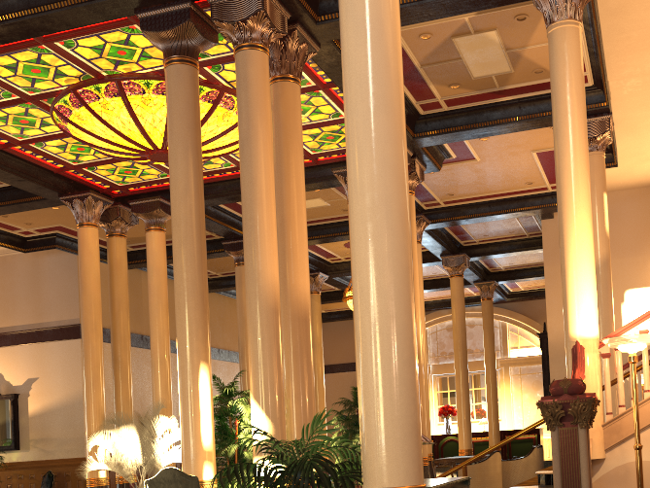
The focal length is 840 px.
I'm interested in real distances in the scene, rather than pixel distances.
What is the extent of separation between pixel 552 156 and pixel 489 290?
10.2m

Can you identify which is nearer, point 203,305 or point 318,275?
point 203,305

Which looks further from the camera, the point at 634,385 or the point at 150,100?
the point at 150,100

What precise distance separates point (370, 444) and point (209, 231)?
1560 centimetres

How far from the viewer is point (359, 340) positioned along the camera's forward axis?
475 centimetres

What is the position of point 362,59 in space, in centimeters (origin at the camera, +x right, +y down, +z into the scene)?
(21, -101, 505)

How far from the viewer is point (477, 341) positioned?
97.9ft

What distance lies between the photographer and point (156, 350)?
1572 centimetres

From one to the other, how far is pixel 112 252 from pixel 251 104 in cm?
797

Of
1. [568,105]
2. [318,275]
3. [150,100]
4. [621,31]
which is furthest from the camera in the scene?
[318,275]

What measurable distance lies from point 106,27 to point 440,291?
19146mm

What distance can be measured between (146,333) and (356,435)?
1053cm

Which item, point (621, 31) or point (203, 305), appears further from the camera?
point (621, 31)

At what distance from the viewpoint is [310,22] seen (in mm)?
10167

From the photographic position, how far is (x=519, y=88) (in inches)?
502

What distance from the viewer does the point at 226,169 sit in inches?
618

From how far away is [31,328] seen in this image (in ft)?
66.6

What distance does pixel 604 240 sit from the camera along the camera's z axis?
41.5 ft

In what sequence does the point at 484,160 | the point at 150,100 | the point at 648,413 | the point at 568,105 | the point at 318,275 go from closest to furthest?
the point at 648,413, the point at 568,105, the point at 150,100, the point at 484,160, the point at 318,275

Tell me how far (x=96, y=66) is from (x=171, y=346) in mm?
12413

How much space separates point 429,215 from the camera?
18.7 meters

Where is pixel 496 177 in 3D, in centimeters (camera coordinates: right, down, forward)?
(332, -128, 1672)

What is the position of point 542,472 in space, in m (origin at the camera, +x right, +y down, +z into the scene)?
(2.16, 2.21, 7.93)
